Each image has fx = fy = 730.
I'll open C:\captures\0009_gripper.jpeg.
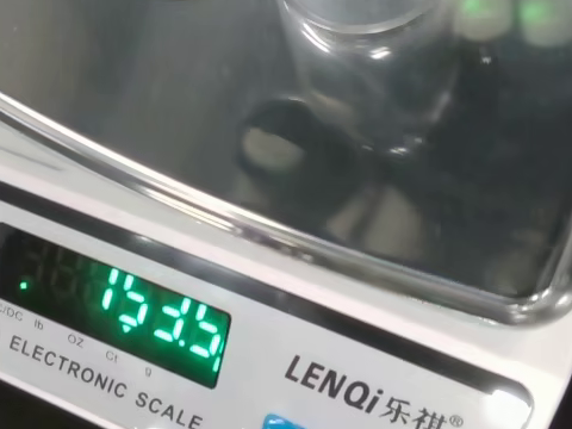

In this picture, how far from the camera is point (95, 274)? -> 20.9 centimeters
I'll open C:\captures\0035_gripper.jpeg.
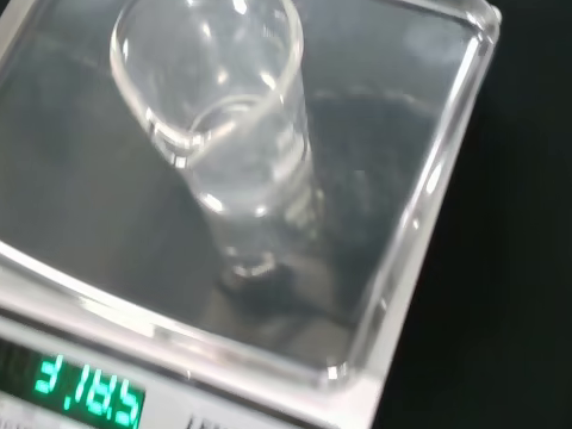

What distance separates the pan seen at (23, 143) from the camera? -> 28.0 centimeters
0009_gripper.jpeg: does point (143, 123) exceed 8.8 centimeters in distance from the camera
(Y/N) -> Y
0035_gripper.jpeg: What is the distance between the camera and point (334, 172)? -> 27.0 centimeters
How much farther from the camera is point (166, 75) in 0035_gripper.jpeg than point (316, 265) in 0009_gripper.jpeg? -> 10.6 centimeters
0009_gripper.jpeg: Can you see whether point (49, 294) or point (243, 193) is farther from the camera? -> point (49, 294)
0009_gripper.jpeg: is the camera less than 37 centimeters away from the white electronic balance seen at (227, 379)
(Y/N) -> Y
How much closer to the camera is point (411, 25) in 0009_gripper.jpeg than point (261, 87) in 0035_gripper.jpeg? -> 9.9 centimeters
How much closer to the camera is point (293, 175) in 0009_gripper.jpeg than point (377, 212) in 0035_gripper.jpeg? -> 8.7 centimeters
